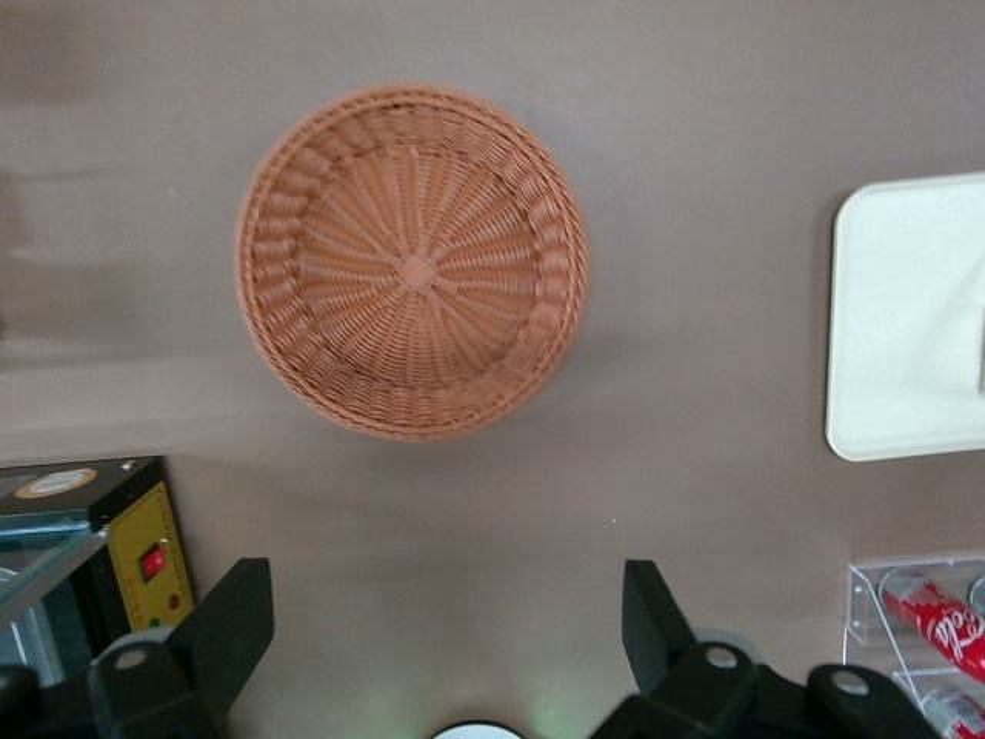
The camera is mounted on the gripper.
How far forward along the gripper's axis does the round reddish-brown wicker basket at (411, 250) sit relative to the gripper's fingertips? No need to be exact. 0.39 meters
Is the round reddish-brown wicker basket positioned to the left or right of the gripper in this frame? left
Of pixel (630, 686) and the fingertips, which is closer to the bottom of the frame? pixel (630, 686)
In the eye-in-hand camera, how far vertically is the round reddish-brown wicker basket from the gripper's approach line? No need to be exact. up: 0.10 meters
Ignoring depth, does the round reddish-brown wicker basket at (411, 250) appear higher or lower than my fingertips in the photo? higher
